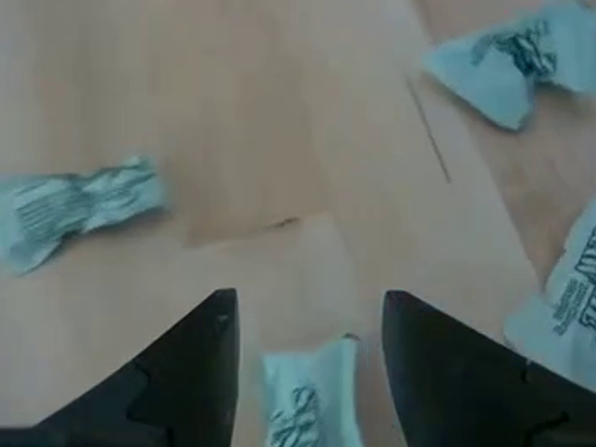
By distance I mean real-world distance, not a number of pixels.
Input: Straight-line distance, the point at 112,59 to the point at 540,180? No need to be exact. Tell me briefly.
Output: Estimated: 5 inches.
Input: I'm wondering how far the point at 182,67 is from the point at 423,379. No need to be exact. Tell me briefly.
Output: Looks like 5 inches.
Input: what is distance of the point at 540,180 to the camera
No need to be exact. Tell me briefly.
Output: Maybe 6 inches.
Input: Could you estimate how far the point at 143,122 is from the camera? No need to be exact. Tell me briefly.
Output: The camera is 7 inches from the point at 143,122.
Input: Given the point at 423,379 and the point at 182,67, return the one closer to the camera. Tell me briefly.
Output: The point at 423,379 is closer.
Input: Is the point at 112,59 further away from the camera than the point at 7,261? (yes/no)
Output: Yes
